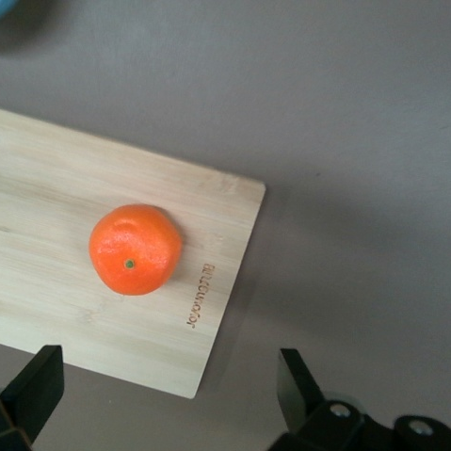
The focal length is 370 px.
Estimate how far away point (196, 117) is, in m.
0.311
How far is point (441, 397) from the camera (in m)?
0.376
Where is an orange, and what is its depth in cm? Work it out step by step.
Pixel: (136, 245)
Edge pixels: (103, 281), (166, 217)
Span in the image = √((166 − 103)² + (281 − 217)²) = 90 px
True span ≈ 7.2 cm
Distance = focal length × true span ÷ span in the image = 370 × 7.2 ÷ 90 = 29.6 cm
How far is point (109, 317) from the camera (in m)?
0.364
